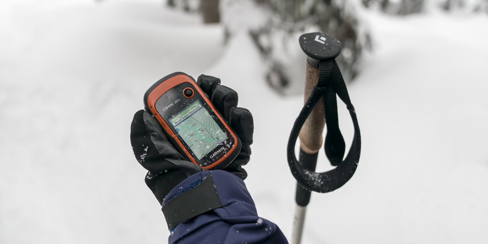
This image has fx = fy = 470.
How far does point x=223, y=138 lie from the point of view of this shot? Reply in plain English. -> Approximately 547 millimetres.
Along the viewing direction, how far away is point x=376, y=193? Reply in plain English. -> Roughly 714 millimetres.
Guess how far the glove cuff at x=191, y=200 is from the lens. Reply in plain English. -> It's about 466 millimetres away.
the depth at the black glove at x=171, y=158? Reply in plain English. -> Roughly 512 millimetres.
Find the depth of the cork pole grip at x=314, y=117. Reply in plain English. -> That's 499 millimetres.
